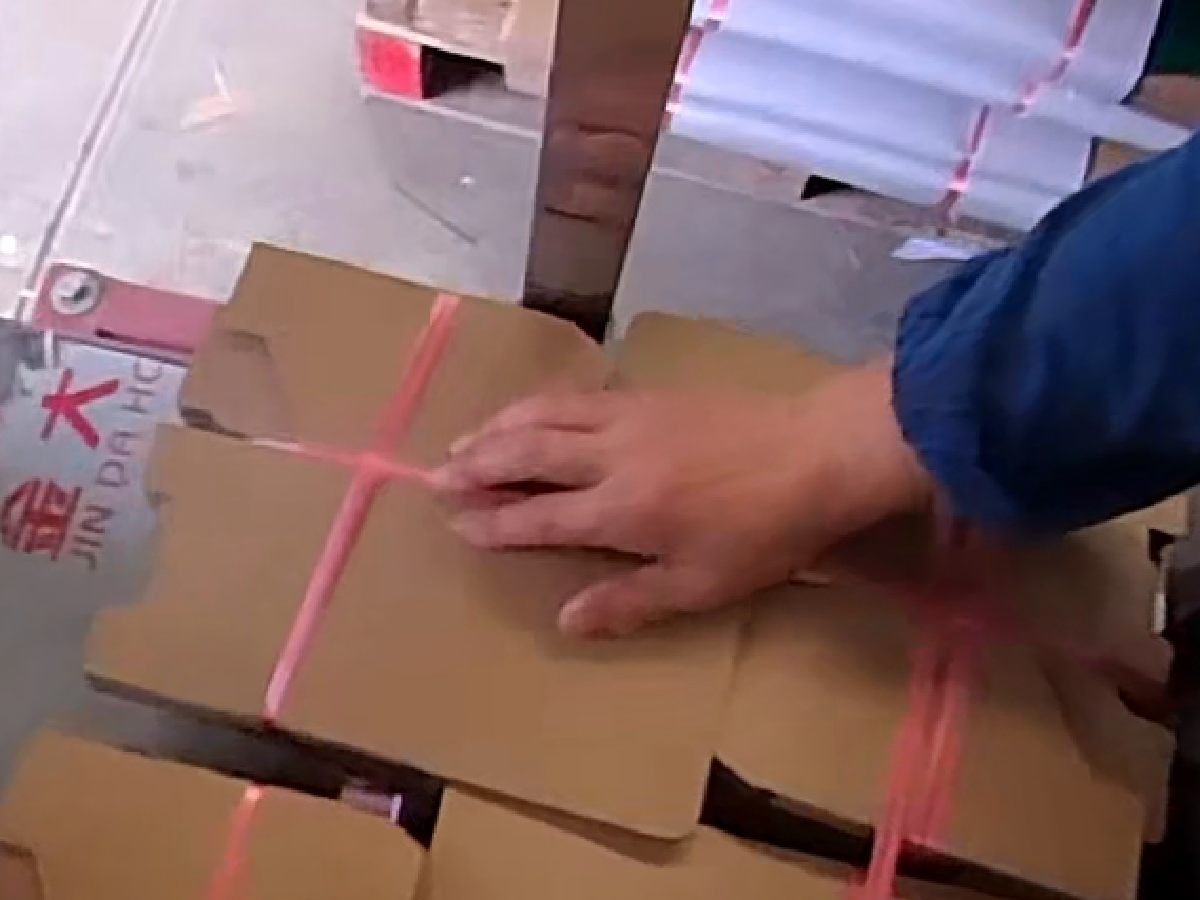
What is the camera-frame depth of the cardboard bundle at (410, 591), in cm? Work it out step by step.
Opposite edges: (154, 449), (740, 616)
True size parallel to the image plane ~ 26.2 cm
Size in the image = sqrt((740 - 154)**2 + (616 - 449)**2) = 609 px
Focal length ~ 1340 px
Distance from the camera = focal length * true size / size in the image = 1340 * 26.2 / 609 = 57.6 cm
